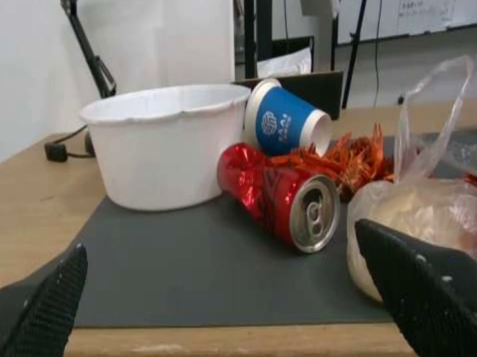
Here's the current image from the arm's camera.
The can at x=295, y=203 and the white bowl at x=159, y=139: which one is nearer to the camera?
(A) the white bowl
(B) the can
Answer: (B) the can
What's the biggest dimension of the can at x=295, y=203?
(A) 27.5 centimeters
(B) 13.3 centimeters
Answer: (B) 13.3 centimeters
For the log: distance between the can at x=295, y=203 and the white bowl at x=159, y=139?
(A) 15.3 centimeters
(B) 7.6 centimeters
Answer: (A) 15.3 centimeters
